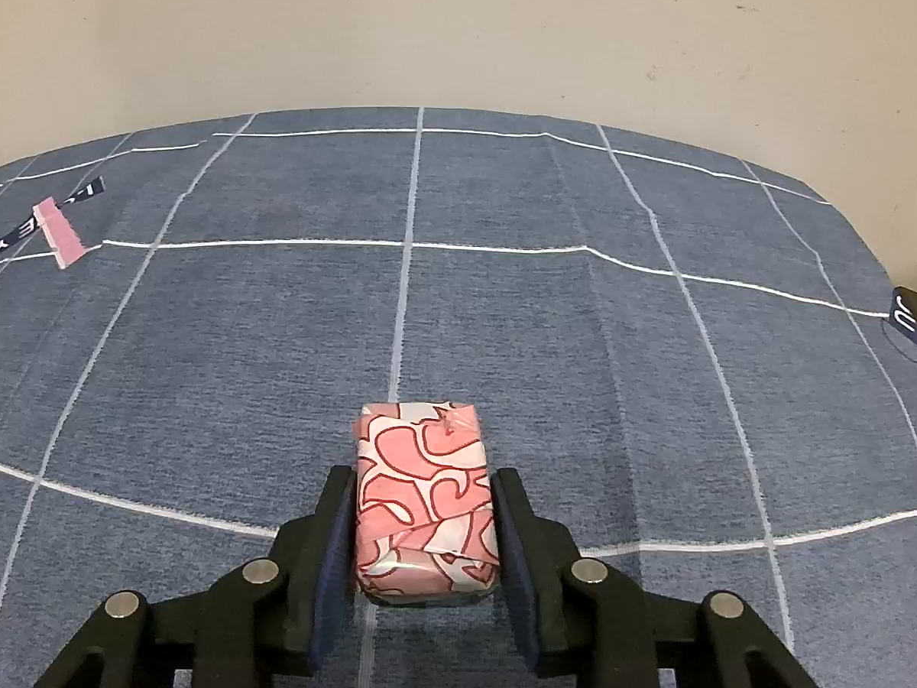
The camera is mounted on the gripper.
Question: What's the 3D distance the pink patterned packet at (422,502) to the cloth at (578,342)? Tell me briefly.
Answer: 92 mm or so.

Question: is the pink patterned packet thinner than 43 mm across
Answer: Yes

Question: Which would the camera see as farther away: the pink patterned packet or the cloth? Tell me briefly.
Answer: The cloth.

